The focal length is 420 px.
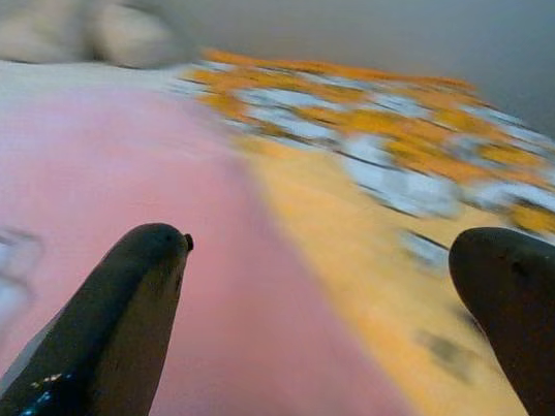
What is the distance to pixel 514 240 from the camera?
85mm

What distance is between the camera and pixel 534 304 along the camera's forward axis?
73 mm

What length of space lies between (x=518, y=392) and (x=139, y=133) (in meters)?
0.237

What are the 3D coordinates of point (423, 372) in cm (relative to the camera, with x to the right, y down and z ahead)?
(7.6, 8.6, 21.8)

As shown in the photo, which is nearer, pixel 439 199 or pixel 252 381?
pixel 252 381

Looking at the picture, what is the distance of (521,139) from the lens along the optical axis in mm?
800

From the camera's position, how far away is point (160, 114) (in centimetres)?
29.9

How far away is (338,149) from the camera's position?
0.666 metres

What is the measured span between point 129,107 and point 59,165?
92mm

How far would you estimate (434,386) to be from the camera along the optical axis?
21.1cm

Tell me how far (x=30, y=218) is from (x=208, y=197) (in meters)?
0.078

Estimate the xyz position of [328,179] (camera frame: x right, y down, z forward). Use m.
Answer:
(0.051, -0.029, 0.428)

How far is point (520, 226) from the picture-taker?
470 millimetres

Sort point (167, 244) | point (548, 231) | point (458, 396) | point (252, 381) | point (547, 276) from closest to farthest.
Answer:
point (547, 276) → point (167, 244) → point (252, 381) → point (458, 396) → point (548, 231)

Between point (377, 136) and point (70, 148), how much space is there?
1.953 ft

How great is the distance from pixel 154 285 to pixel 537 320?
7.0 centimetres

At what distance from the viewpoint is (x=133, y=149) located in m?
0.240

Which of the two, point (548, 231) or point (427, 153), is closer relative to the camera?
point (548, 231)

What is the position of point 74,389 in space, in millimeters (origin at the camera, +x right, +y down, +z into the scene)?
(-26, 24, 55)

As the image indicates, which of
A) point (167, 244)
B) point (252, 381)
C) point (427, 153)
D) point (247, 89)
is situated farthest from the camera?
point (247, 89)

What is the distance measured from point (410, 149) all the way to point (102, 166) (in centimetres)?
57.7

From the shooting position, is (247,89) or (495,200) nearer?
(495,200)

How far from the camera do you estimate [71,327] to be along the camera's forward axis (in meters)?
0.062
